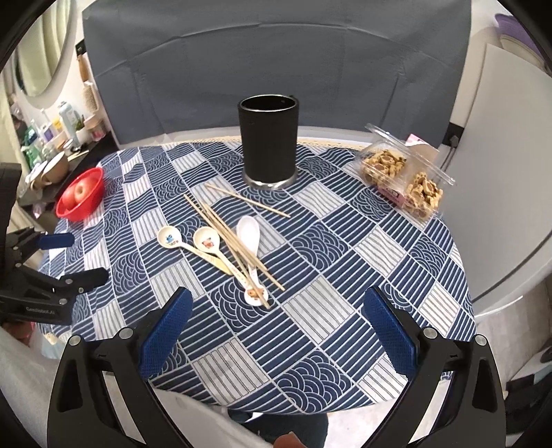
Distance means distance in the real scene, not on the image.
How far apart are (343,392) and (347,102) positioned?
63.0cm

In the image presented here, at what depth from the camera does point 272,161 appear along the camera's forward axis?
365mm

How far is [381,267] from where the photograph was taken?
0.300m

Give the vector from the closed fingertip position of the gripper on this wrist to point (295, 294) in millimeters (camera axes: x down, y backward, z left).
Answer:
(53, -153, -27)

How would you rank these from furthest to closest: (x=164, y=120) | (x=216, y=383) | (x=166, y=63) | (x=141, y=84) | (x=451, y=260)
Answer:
(x=164, y=120), (x=141, y=84), (x=166, y=63), (x=451, y=260), (x=216, y=383)

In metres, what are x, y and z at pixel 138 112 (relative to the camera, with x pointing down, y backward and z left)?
(-0.386, -0.514, 0.452)

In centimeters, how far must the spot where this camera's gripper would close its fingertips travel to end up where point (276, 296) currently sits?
16.1

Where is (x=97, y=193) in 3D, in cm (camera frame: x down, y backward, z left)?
(-8.8, -37.7, 43.5)

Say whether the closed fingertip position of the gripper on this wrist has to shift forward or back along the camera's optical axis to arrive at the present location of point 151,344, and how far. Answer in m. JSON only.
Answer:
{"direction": "back", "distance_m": 0.065}

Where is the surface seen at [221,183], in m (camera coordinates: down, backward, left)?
(-0.096, -0.425, 0.112)

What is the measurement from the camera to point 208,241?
0.333 metres

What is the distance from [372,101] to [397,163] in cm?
21.3

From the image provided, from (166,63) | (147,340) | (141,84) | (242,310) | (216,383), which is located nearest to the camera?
(147,340)

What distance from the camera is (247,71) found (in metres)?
0.433

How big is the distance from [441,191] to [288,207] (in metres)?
0.349

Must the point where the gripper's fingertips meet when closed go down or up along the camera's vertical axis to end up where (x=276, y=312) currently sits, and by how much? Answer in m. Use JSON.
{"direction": "down", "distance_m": 0.074}

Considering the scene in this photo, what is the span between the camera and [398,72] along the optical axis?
37.3 centimetres

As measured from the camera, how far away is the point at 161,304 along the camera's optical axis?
0.270 meters

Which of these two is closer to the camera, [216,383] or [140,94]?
[216,383]

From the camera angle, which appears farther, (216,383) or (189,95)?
(189,95)

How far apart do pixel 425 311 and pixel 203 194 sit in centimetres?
45.3

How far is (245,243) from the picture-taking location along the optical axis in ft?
1.061

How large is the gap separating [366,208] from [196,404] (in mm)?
413

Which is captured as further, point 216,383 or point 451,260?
point 451,260

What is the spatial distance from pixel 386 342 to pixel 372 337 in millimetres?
198

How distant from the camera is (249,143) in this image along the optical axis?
1.127ft

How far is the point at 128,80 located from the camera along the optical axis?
0.412 m
